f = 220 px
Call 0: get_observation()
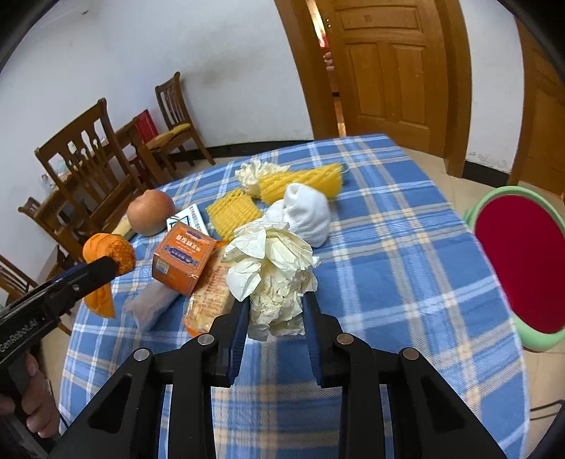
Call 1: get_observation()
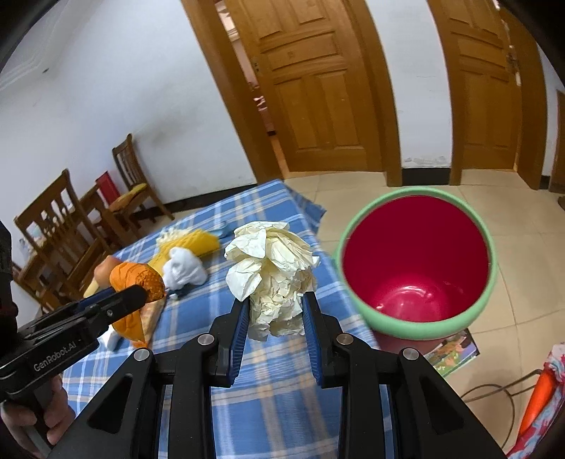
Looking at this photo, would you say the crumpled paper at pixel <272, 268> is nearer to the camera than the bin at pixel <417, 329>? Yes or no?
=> yes
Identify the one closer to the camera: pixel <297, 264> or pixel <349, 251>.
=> pixel <297, 264>
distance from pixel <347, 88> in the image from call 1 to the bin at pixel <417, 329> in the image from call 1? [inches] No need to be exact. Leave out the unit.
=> 56
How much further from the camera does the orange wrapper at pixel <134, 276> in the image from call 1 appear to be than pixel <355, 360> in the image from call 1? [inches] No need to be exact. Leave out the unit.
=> 3
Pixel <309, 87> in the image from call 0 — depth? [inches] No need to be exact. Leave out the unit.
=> 41
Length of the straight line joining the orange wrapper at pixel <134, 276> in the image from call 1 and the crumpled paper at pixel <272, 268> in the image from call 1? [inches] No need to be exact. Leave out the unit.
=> 5
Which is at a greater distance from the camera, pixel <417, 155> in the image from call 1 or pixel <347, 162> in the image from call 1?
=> pixel <347, 162> in the image from call 1
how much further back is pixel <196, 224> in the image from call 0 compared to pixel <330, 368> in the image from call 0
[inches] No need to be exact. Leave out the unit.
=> 8
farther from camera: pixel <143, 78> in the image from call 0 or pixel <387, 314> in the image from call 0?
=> pixel <143, 78> in the image from call 0
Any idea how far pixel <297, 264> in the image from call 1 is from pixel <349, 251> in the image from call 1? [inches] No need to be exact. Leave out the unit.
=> 10
